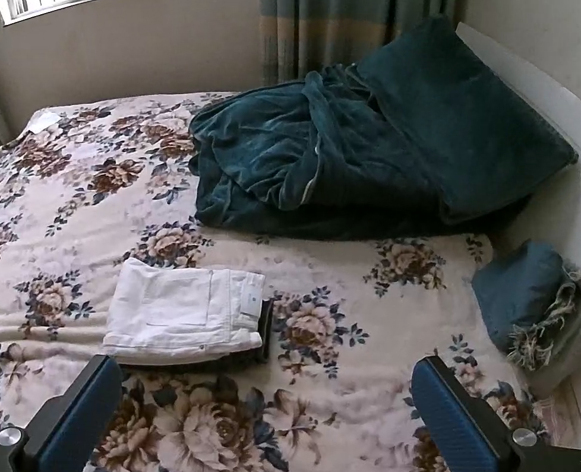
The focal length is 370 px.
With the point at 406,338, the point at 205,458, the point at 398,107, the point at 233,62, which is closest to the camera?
the point at 205,458

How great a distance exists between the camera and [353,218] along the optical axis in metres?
0.885

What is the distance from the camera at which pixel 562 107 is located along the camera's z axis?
0.827m

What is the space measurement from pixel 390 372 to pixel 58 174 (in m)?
1.117

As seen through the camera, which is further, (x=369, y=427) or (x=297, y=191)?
(x=297, y=191)

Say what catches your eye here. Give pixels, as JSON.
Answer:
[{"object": "dark folded garment", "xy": [265, 325]}]

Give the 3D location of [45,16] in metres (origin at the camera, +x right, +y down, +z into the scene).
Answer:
(-1.153, -1.098, 1.256)

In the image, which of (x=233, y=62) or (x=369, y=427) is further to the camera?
(x=233, y=62)

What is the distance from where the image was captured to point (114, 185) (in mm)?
991

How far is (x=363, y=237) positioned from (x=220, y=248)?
0.348m

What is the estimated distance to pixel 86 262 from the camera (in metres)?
0.783

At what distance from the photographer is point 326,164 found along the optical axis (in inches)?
32.34

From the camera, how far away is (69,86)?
1.545 m

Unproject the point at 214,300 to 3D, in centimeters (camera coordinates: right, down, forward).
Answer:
(-13.7, 11.6, 65.4)

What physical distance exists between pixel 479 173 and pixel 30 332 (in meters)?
1.094

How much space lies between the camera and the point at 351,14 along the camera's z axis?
1.353 m

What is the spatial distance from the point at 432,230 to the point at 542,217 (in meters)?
0.360

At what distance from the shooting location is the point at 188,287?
0.681 meters
